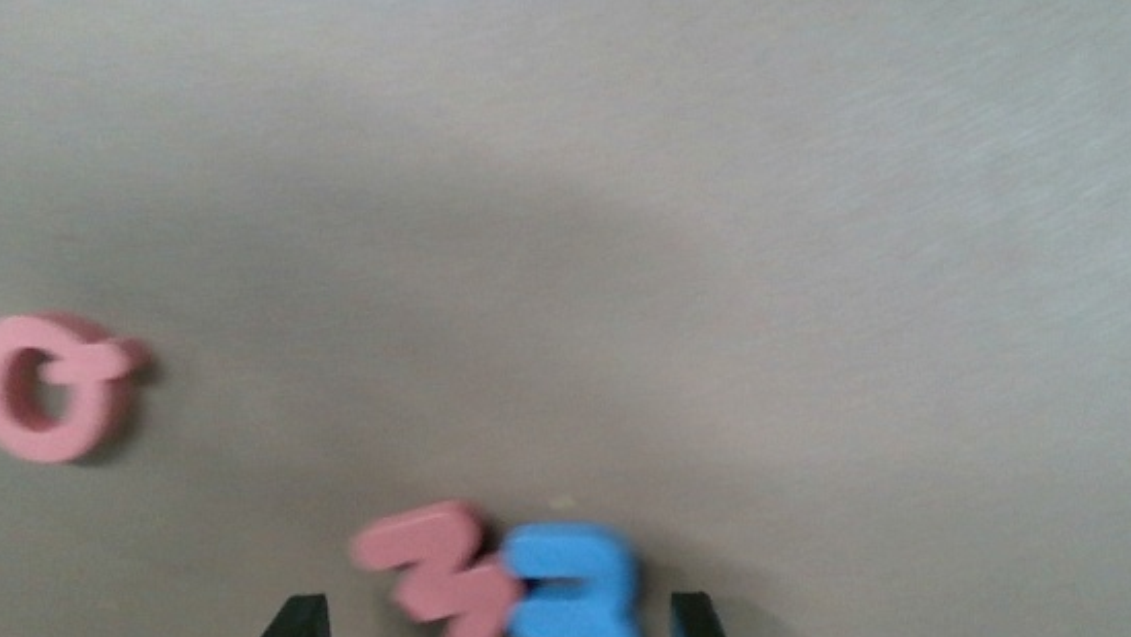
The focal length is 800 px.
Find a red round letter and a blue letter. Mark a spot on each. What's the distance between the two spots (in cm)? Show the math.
Red round letter: at (44, 388), depth ≈ 17.9 cm
Blue letter: at (571, 617), depth ≈ 15.7 cm
Difference in the image plane ≈ 12.6 cm
Depth difference = 17.9 - 15.7 = 2.2 cm
Straight-line distance = √(difference in the image plane² + depth difference²) = √(12.6² + 2.2²) = 12.8 cm
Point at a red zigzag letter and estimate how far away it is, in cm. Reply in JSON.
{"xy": [443, 580], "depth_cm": 16.1}
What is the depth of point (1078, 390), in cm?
14.5
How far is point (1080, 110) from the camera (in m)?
0.138
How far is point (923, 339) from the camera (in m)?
0.148
